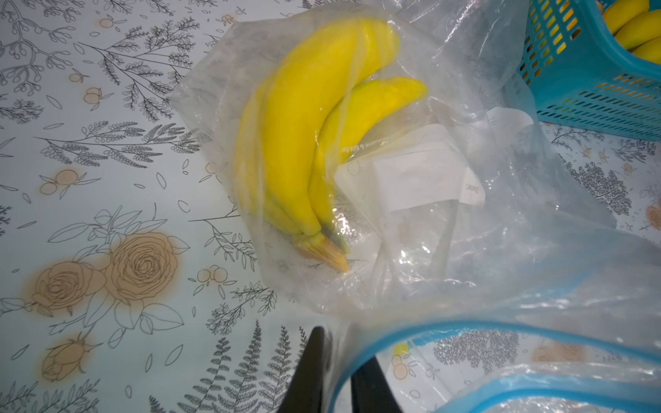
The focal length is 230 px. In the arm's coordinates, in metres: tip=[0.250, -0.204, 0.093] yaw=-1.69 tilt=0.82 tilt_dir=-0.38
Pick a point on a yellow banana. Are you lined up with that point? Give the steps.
Yellow banana: at (377, 98)
Where the gripper would land if lowered vertically: (304, 314)
Offset right in the picture ≈ 0.037 m
Offset up in the picture ≈ 0.136 m
Picture right, in the arm's axes = (cos(yaw), sin(yaw)) = (cos(-1.69), sin(-1.69)) = (-0.119, -0.993)
Picture up, in the arm's axes = (-sin(yaw), cos(yaw)) = (0.993, -0.119)
Move = offset right · picture right + offset up · picture up = 0.037 · (-0.119, -0.993) + 0.136 · (0.993, -0.119) = (0.131, -0.053) m
New position = tip + move = (0.250, -0.204) + (0.131, -0.053) = (0.381, -0.257) m
Length of the move = √(0.131² + (-0.053)²) = 0.141 m
Lined up (within 0.02 m)? 0.141 ≥ 0.02, so no
